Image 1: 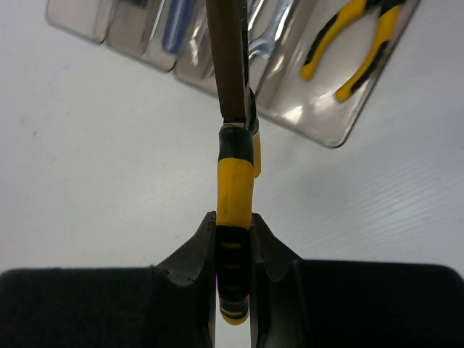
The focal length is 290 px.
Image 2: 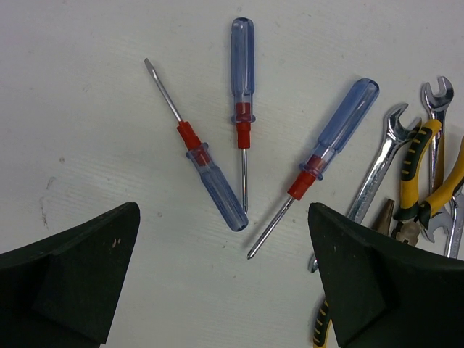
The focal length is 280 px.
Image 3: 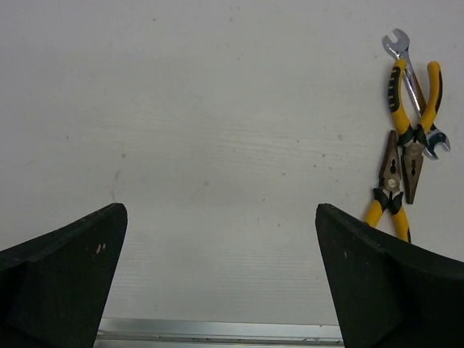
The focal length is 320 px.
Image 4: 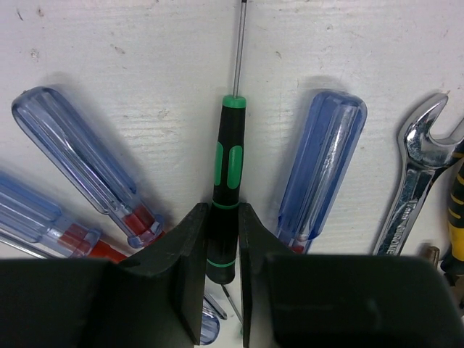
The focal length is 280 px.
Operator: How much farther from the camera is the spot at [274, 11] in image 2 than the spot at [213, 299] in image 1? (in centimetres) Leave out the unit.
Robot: 13.8
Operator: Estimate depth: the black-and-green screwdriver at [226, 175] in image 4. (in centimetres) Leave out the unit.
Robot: 12.6
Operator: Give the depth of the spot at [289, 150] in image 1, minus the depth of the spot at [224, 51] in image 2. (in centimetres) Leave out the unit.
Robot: 5.5
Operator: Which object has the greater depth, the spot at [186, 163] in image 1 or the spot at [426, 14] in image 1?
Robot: spot at [186, 163] in image 1
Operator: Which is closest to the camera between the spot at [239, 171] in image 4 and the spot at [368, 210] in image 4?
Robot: spot at [239, 171] in image 4
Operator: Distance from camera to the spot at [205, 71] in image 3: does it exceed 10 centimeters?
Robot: yep
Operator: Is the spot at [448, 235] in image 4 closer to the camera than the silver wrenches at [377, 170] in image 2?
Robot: yep
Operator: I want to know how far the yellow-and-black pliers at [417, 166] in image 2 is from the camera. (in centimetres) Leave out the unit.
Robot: 25.3
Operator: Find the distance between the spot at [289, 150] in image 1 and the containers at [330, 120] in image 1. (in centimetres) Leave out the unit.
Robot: 4.9
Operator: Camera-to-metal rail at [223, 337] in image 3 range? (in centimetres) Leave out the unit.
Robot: 33.3
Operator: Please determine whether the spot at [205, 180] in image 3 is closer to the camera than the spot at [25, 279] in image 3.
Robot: nope
